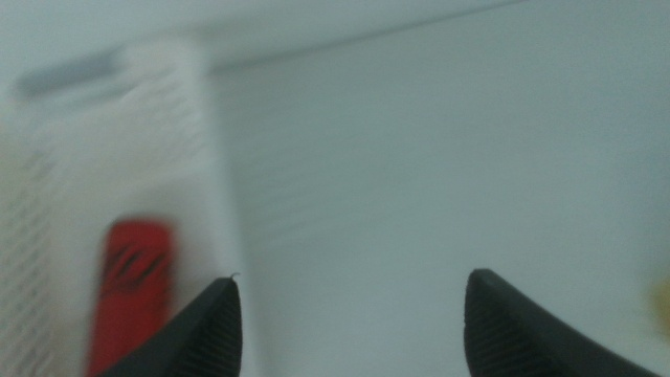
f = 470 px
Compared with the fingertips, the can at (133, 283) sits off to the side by 15.8 centimetres to the left.
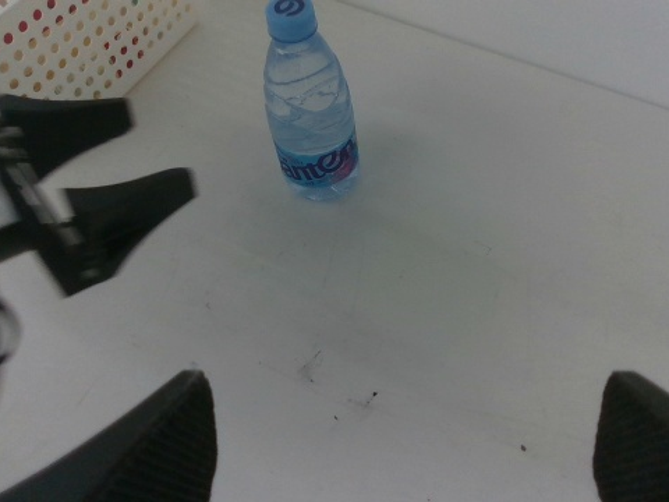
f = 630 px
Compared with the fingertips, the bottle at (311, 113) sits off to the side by 5.0 centimetres to the left.
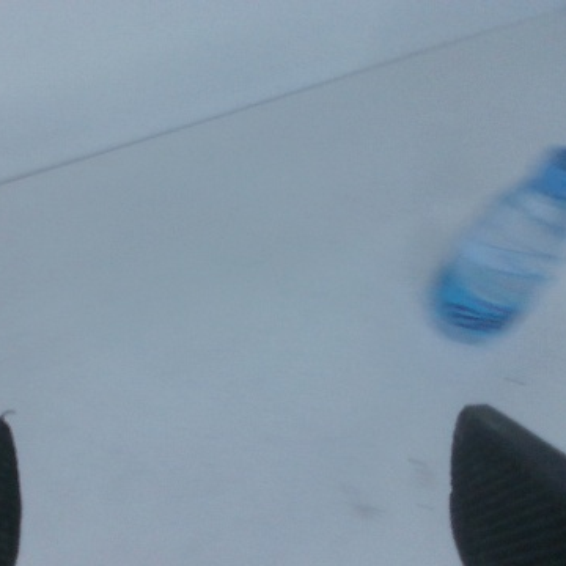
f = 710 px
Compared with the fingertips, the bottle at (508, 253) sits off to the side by 18.5 centimetres to the right.
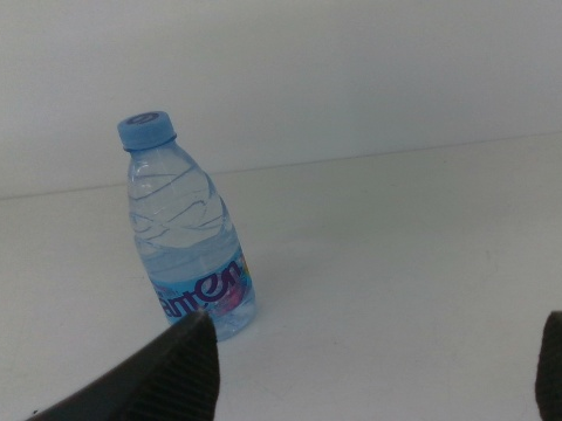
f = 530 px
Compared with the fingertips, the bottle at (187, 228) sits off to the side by 11.0 centimetres to the left.
